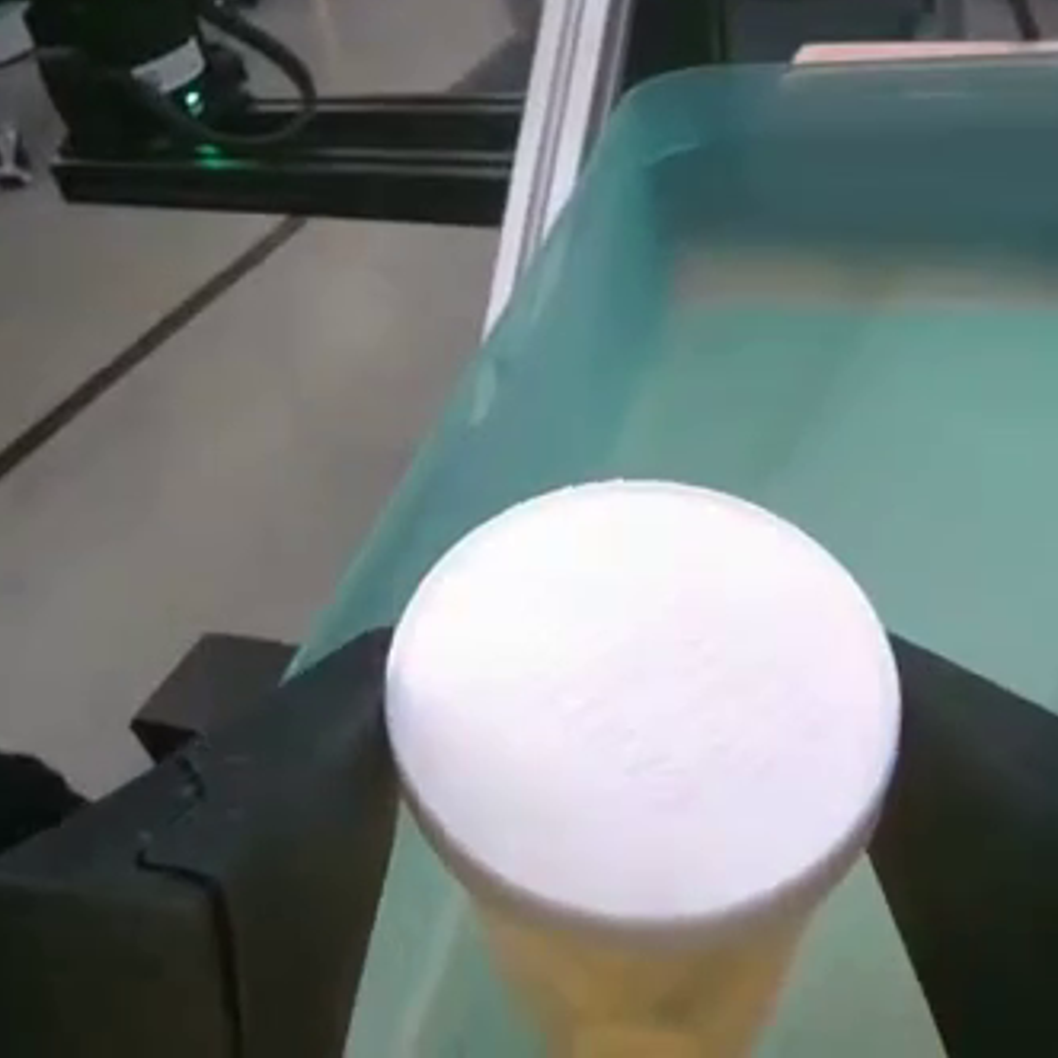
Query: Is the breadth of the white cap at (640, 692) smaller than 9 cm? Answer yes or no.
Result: Yes
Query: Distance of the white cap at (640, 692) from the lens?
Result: 3.4 in
